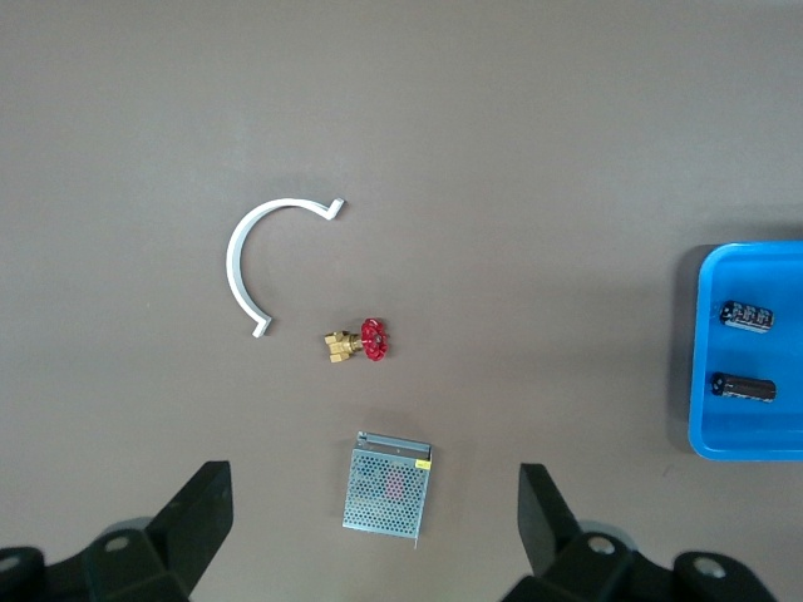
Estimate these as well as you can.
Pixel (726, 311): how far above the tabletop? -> approximately 2.5 centimeters
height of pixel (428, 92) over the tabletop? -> approximately 0.0 centimeters
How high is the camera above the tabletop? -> approximately 60.4 centimeters
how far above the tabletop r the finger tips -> approximately 45.1 centimeters
